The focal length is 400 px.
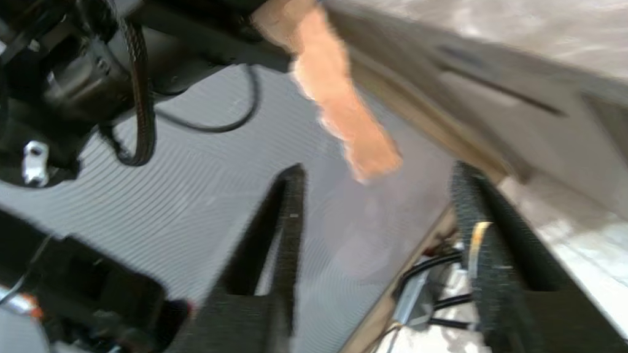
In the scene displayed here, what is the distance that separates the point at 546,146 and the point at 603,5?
0.552 m

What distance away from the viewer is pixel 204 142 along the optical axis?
2.583 ft

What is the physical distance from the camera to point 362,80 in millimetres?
836

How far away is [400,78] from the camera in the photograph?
0.787 meters

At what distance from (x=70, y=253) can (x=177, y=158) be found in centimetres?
37.6

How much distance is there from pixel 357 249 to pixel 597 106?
0.789 m

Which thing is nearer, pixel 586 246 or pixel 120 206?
pixel 120 206

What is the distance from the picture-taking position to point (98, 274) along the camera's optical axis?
430mm

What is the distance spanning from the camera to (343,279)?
1.151 m

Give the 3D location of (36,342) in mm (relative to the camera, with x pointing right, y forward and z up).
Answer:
(-574, 861, -347)

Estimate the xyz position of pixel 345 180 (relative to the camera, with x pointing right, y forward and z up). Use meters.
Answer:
(0.078, 0.970, -0.010)

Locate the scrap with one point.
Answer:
(332, 86)

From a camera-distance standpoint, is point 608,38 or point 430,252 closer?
point 608,38

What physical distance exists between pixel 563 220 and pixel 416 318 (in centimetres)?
48.8

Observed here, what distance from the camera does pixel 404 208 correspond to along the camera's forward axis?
1.102 m

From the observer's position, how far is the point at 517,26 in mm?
268

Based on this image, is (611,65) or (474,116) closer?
(611,65)

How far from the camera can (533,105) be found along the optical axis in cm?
53.8
